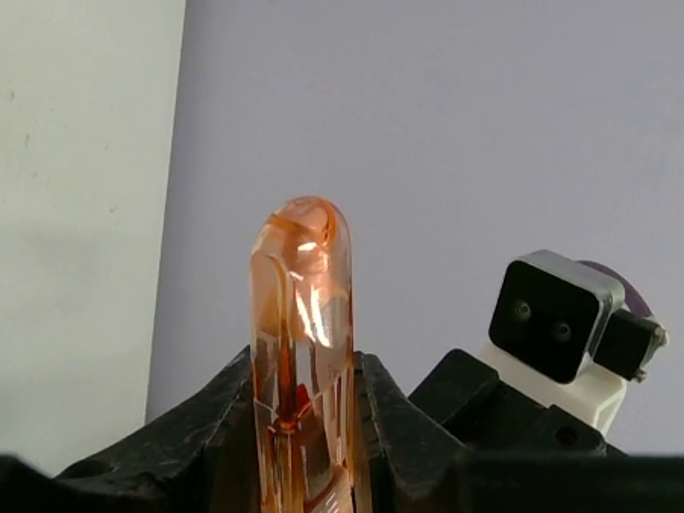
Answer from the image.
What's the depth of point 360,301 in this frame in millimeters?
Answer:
Looks like 758 millimeters.
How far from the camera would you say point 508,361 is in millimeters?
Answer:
Roughly 243 millimeters.
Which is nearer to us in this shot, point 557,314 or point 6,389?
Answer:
The nearer one is point 557,314.
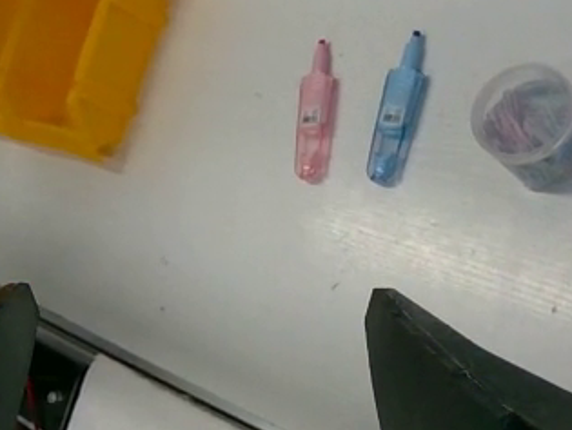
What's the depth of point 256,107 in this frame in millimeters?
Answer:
Looks like 588 millimeters.
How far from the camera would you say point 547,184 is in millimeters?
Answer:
Roughly 445 millimeters.
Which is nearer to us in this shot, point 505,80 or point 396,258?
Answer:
The nearer one is point 505,80.
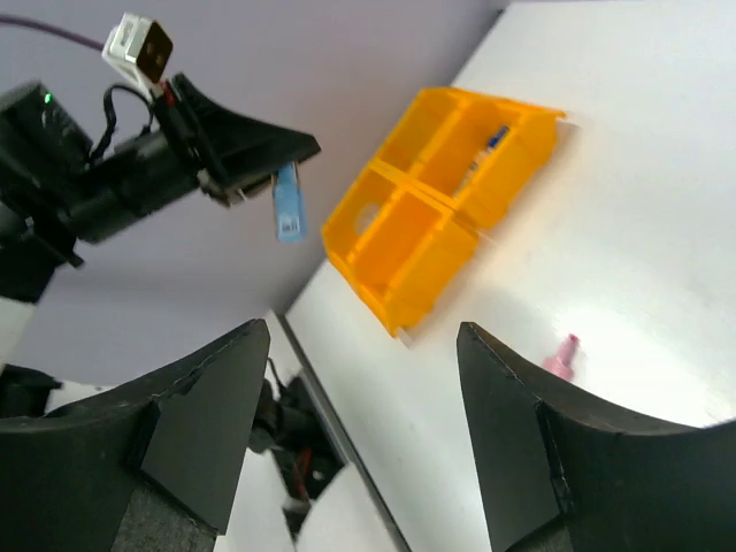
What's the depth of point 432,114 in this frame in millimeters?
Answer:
Looks like 731 millimeters.
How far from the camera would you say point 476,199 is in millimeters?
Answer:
Roughly 555 millimeters.
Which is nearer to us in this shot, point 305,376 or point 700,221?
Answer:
The nearer one is point 700,221.
